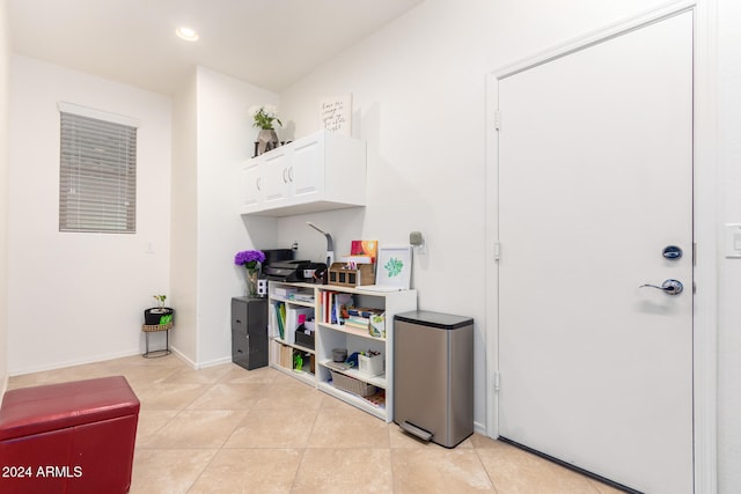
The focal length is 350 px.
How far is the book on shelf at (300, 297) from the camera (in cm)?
305.4
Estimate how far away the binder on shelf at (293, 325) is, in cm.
310.2
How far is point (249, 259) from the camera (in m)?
3.486
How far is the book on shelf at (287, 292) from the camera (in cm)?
326.6
